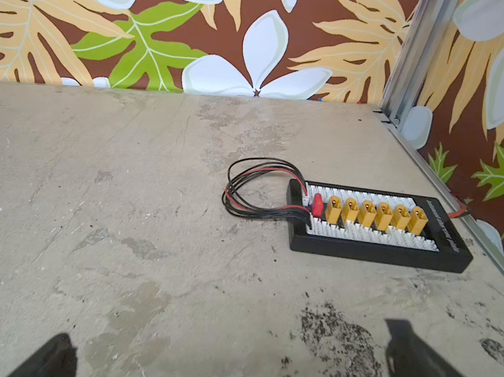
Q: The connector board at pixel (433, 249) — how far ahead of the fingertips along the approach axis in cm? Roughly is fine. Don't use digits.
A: fourteen centimetres
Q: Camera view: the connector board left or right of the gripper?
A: right
